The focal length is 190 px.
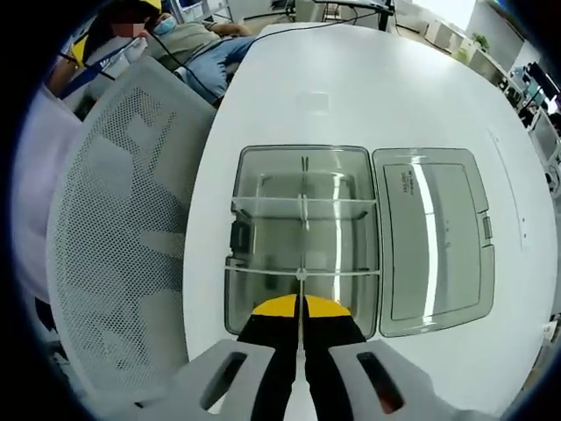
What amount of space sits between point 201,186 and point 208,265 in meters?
0.095

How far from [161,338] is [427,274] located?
300 mm

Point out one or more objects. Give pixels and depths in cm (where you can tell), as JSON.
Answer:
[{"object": "organizer box", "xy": [302, 179], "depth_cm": 19.6}, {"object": "clear divider", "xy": [300, 282]}]

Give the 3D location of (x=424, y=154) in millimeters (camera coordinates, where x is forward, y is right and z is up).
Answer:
(141, 127, 58)

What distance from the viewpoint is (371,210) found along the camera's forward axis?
14.6 centimetres

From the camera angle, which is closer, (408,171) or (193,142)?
(408,171)

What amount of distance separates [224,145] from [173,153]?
3.19 inches

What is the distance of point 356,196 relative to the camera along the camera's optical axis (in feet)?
0.594

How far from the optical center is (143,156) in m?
0.176

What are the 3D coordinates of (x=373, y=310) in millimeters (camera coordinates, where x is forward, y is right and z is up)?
(119, 61, -74)

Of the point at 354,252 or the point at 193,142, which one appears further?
the point at 193,142

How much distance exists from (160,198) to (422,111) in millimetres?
430

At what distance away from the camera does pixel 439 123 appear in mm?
216

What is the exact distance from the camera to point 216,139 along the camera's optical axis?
0.736 feet

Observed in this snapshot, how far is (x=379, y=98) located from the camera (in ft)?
0.761

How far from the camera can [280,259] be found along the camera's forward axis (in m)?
0.176

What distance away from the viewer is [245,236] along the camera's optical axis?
0.167 m

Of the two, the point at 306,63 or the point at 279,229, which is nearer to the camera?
the point at 279,229
